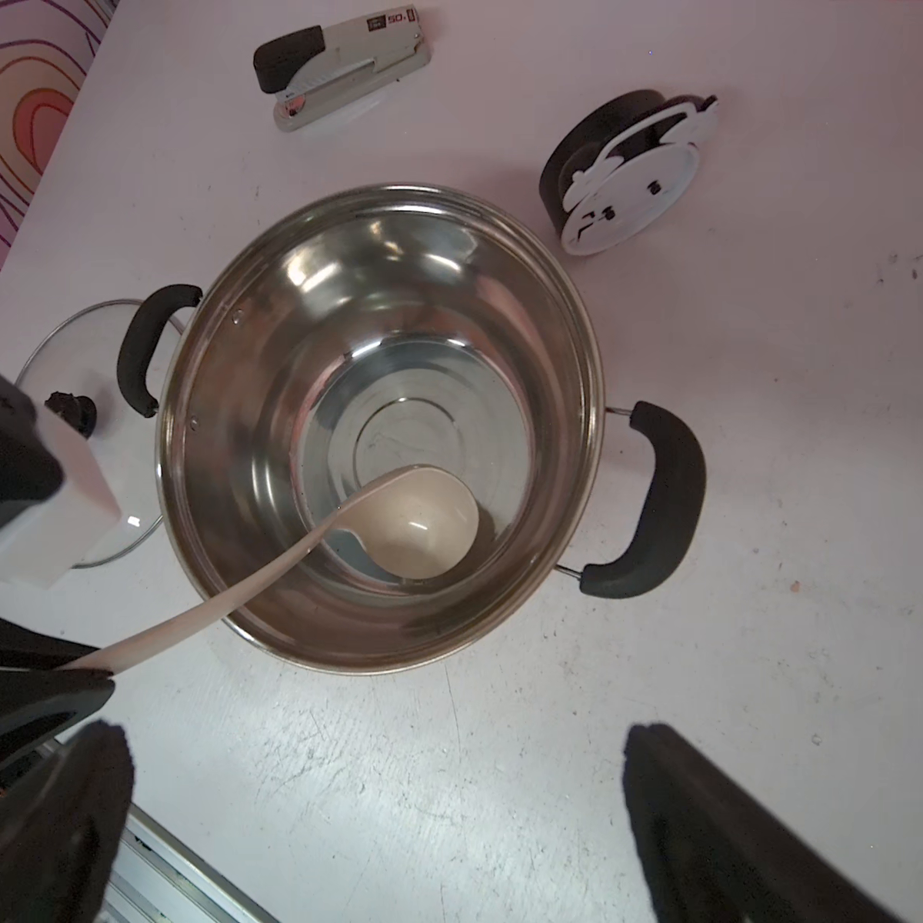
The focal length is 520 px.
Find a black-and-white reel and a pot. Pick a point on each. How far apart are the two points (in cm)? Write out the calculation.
Black-and-white reel: pixel (623, 164), depth ≈ 29.9 cm
Pot: pixel (388, 341), depth ≈ 41.4 cm
Gap in the image plane ≈ 15.3 cm
Depth gap = 41.4 - 29.9 = 11.5 cm
Total distance = √(gap in the image plane² + depth gap²) = √(15.3² + 11.5²) = 19.1 cm
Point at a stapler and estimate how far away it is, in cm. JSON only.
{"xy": [321, 68], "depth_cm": 45.3}
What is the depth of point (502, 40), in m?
0.45
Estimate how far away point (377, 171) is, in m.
0.46
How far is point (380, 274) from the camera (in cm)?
36.2
